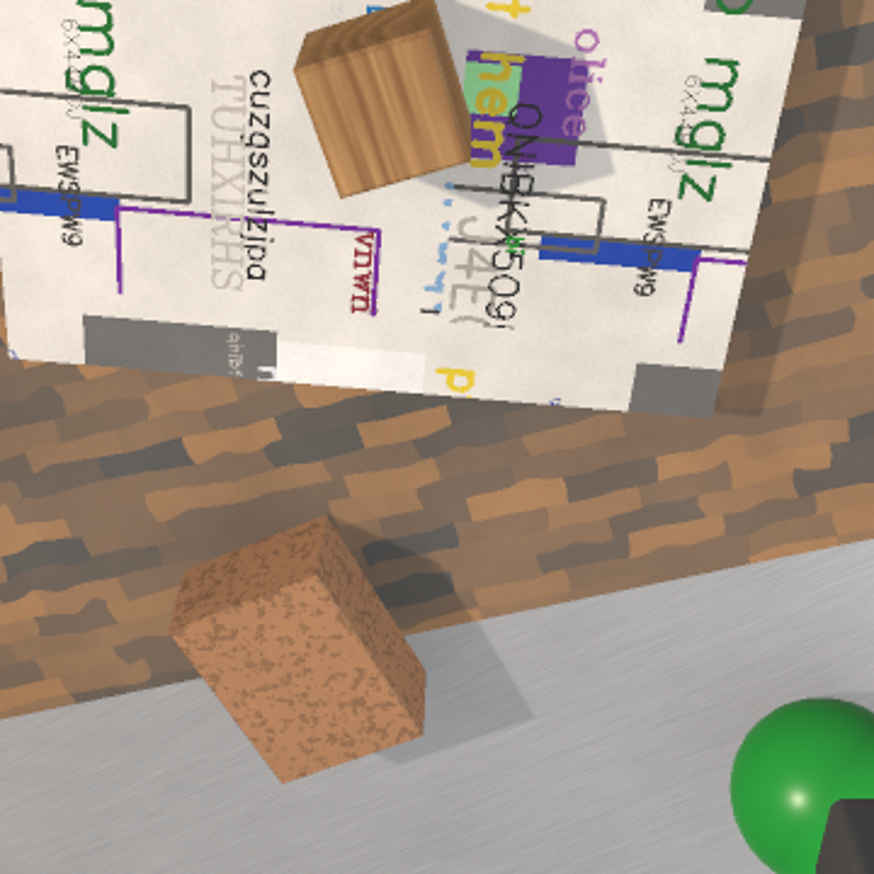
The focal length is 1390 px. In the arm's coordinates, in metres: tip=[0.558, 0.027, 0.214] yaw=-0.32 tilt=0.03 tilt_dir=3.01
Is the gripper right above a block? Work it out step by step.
Block: at (384, 98)
Where the gripper would land: (447, 29)
Error right in the picture ≈ -0.014 m
Error up in the picture ≈ -0.008 m
Picture right, in the arm's axes = (cos(yaw), sin(yaw)) = (cos(-0.32), sin(-0.32)) = (0.949, -0.315)
Picture up, in the arm's axes = (-sin(yaw), cos(yaw)) = (0.315, 0.949)
Move = error right × picture right + error up × picture up = -0.014 × (0.949, -0.315) + (-0.008) × (0.315, 0.949) = (-0.016, -0.003) m
Goal = tip + move = (0.558, 0.027) + (-0.016, -0.003) = (0.542, 0.024) m
Distance to move = √((-0.016)² + (-0.003)²) = 0.016 m
Lined up (within 0.02 m)? 0.016 < 0.02, so yes
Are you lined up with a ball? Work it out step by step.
Ball: at (812, 775)
Where the gripper would land: (447, 29)
Error right in the picture ≈ 0.130 m
Error up in the picture ≈ -0.236 m
Picture right, in the arm's axes = (cos(yaw), sin(yaw)) = (cos(-0.32), sin(-0.32)) = (0.949, -0.315)
Picture up, in the arm's axes = (-sin(yaw), cos(yaw)) = (0.315, 0.949)
Move = error right × picture right + error up × picture up = 0.130 × (0.949, -0.315) + (-0.236) × (0.315, 0.949) = (0.049, -0.265) m
Goal = tip + move = (0.558, 0.027) + (0.049, -0.265) = (0.607, -0.238) m
Distance to move = √(0.049² + (-0.265)²) = 0.269 m
Lined up (within 0.02 m)? 0.269 ≥ 0.02, so no
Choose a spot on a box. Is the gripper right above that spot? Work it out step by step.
Box: at (302, 651)
Where the gripper would land: (447, 29)
Error right in the picture ≈ -0.041 m
Error up in the picture ≈ -0.202 m
Picture right, in the arm's axes = (cos(yaw), sin(yaw)) = (cos(-0.32), sin(-0.32)) = (0.949, -0.315)
Picture up, in the arm's axes = (-sin(yaw), cos(yaw)) = (0.315, 0.949)
Move = error right × picture right + error up × picture up = -0.041 × (0.949, -0.315) + (-0.202) × (0.315, 0.949) = (-0.103, -0.179) m
Goal = tip + move = (0.558, 0.027) + (-0.103, -0.179) = (0.455, -0.152) m
Distance to move = √((-0.103)² + (-0.179)²) = 0.207 m
Lined up (within 0.02 m)? 0.207 ≥ 0.02, so no
